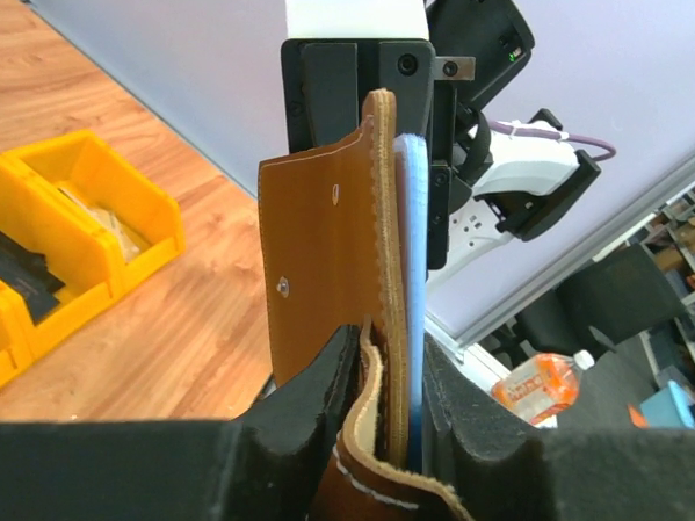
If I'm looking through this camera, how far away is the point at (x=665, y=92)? approximately 70.8 centimeters
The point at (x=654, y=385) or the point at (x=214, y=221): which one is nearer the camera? the point at (x=214, y=221)
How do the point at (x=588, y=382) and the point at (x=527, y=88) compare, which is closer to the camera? the point at (x=527, y=88)
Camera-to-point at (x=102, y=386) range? approximately 52.8 centimeters
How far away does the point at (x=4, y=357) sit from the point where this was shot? approximately 44.9 centimeters
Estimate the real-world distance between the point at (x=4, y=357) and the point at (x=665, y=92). approximately 87.6 centimeters
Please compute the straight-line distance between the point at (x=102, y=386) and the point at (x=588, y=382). approximately 365.2 centimeters
